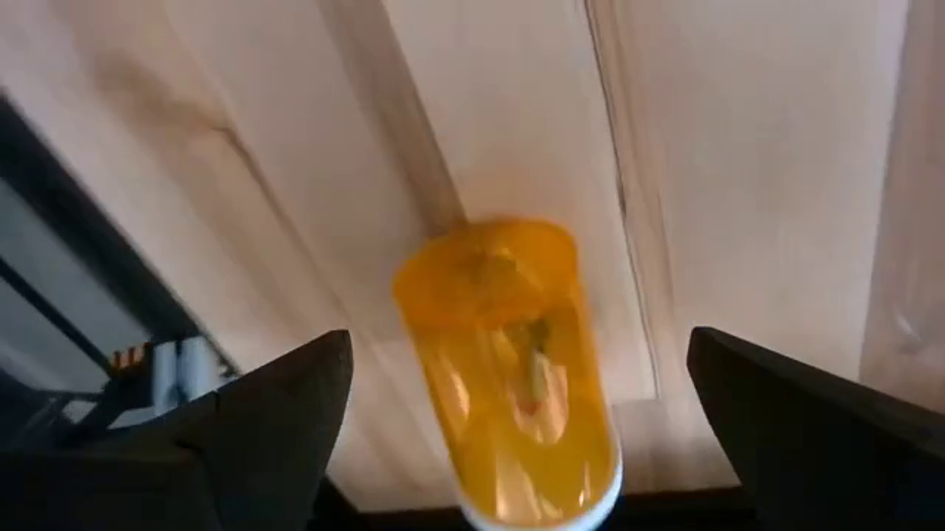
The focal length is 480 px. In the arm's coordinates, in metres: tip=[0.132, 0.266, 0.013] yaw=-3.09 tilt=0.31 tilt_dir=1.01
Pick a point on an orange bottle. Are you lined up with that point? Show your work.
Orange bottle: at (508, 375)
Spot straight below the gripper: (529, 345)
Error right in the image ≈ -0.003 m
Error up in the image ≈ -0.002 m
Image right, in the arm's axes = (cos(yaw), sin(yaw)) = (cos(-3.09), sin(-3.09)) = (-0.999, -0.052)
Image up, in the arm's axes = (-sin(yaw), cos(yaw)) = (0.052, -0.999)
Move = error right · image right + error up · image up = -0.003 · (-0.999, -0.052) + (-0.002) · (0.052, -0.999) = (0.003, 0.002) m
Target = tip + move = (0.132, 0.266) + (0.003, 0.002) = (0.135, 0.268) m
Length of the move = √(0.003² + 0.002²) = 0.004 m
Lined up (within 0.02 m)? 0.004 < 0.02, so yes
